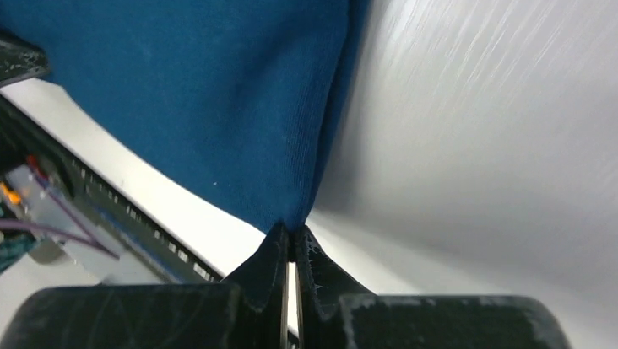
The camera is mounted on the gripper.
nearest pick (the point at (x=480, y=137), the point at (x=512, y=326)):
the point at (x=512, y=326)
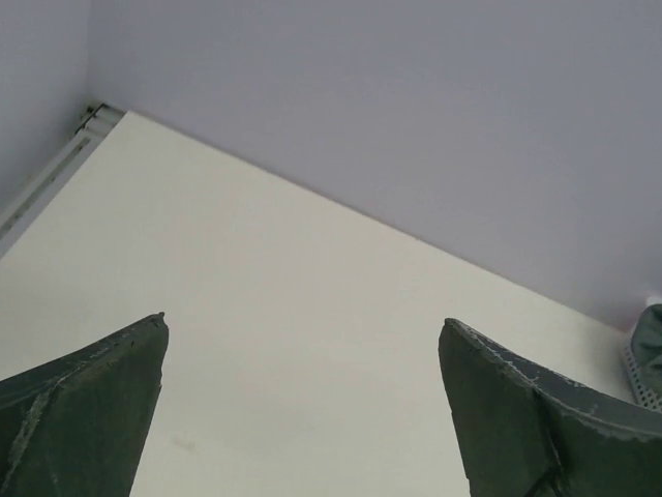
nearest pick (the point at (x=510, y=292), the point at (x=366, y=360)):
the point at (x=366, y=360)
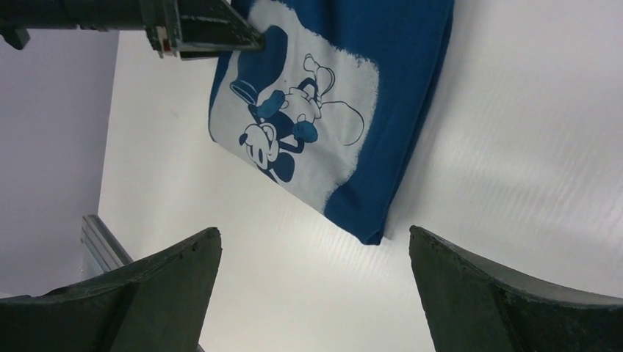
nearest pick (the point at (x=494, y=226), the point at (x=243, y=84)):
the point at (x=494, y=226)
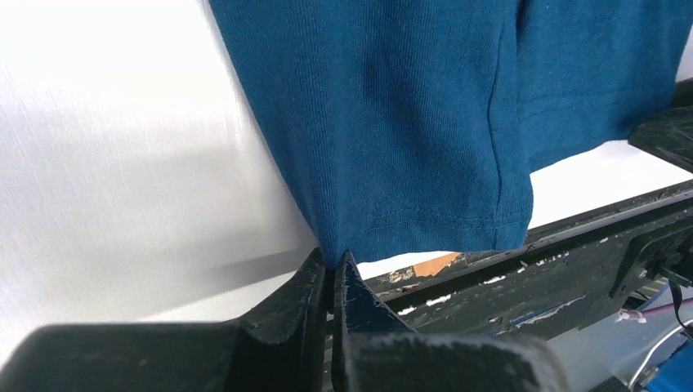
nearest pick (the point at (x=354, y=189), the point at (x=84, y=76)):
the point at (x=84, y=76)
